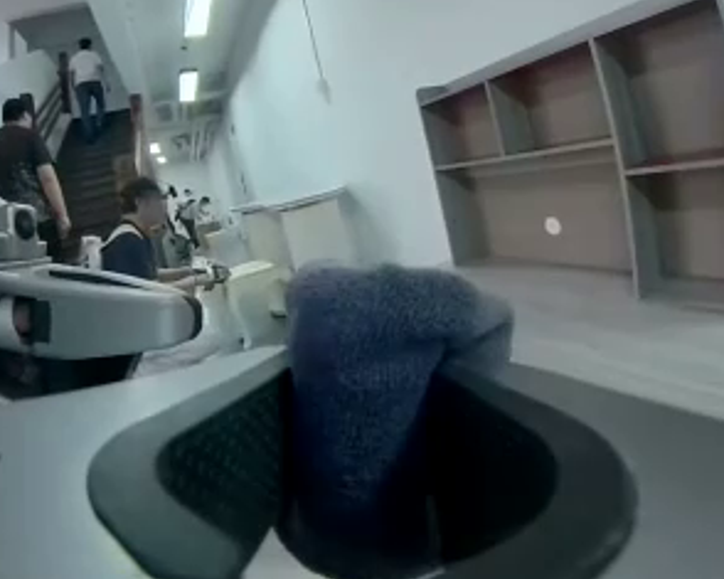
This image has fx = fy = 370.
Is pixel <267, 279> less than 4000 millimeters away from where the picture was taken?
yes
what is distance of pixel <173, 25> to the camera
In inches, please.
roughly 101.4 inches
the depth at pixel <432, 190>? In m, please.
roughly 1.396 meters
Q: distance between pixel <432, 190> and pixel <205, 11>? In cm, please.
roughly 219.6 centimeters
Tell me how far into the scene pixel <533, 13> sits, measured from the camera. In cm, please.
roughly 71.3 centimeters
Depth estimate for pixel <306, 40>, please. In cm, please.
roughly 184.0 centimeters
